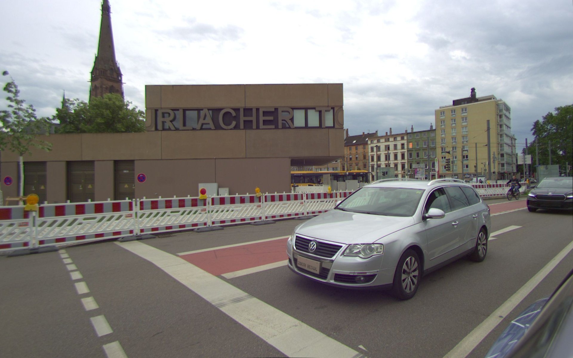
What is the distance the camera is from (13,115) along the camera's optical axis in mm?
11740

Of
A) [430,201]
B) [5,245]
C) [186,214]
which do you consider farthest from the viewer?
[186,214]

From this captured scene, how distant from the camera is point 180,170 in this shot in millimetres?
18992

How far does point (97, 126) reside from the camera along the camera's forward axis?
63399mm

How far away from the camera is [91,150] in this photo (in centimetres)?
1890

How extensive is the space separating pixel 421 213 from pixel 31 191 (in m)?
23.6

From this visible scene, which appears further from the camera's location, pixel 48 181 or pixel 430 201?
pixel 48 181

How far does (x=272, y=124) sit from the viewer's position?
63.7ft

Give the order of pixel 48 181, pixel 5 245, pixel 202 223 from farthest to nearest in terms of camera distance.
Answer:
pixel 48 181
pixel 202 223
pixel 5 245

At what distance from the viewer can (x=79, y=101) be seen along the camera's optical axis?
6410cm

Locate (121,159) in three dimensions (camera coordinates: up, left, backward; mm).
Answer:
(983, 10295, -18894)

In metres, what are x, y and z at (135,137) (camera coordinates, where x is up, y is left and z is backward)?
(2.31, 9.43, -18.97)

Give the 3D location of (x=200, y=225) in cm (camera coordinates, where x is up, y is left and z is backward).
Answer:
(-152, 259, -932)

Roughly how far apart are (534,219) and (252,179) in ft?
45.9

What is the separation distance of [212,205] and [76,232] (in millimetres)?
4048

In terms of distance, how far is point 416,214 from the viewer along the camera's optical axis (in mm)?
4232

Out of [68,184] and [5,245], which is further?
[68,184]

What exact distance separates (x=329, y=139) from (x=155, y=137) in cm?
1115

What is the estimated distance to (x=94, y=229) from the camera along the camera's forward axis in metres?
9.18

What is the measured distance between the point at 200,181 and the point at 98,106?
179ft

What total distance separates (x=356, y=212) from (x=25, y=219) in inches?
286

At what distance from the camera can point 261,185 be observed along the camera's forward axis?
19.1 meters
